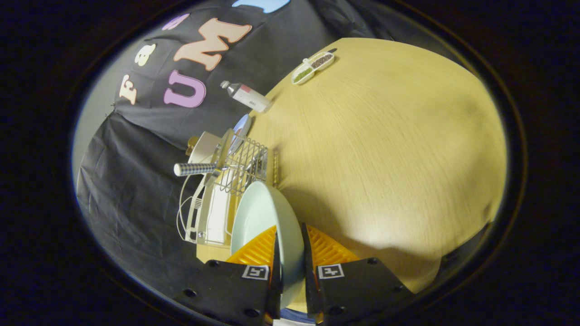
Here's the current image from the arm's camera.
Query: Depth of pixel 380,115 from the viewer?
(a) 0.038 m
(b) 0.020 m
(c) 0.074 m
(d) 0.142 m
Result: d
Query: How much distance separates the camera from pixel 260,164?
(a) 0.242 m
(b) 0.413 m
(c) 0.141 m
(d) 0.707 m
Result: a
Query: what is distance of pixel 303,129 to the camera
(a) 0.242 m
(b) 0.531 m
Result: a
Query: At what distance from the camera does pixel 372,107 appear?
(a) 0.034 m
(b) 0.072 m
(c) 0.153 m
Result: c
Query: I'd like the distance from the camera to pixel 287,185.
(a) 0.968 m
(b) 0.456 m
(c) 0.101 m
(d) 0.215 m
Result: d
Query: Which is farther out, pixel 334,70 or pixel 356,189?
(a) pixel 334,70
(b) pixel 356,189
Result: a
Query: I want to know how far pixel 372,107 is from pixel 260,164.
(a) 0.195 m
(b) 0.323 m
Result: a
